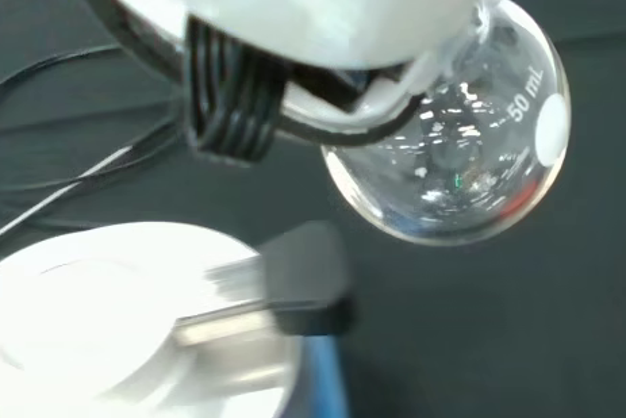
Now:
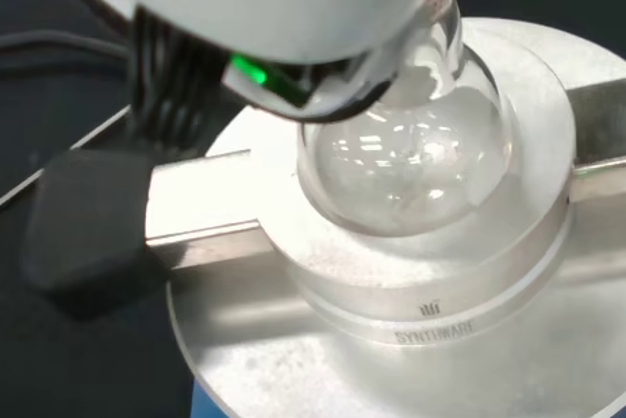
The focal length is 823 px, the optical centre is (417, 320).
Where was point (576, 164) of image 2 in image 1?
[188, 317]
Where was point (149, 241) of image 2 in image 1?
out of view
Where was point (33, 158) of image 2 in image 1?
out of view
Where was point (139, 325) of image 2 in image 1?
out of view
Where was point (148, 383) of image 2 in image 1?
out of view
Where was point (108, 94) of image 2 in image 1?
out of view
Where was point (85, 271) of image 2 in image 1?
out of view
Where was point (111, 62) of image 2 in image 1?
out of view
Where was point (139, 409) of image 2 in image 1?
out of view
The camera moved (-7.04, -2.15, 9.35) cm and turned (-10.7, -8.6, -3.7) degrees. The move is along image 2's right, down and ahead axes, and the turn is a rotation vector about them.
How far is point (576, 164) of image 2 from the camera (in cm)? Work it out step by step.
Match in image 1: (188, 317)
Lens distortion: small
Without the rotation = (188, 317) rotated by (10.7, 8.6, 3.7) degrees = (319, 153)
Disparity in x = 319 - 576 = -257 px
Pixels from centre = 319 - 417 = -98 px
Depth = (focal length * move right - pixels from centre * move ahead) / disparity = (823 * (-7.04) - (-98) * 9.35) / (-257) = (-5793.92 - (-916.3)) / (-257) = -4877.62 / (-257) = 19.0 cm
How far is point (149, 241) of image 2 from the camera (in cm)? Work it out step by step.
Match in image 1: out of view, so can't triangulate
Depth by eye ~ 20.5 cm
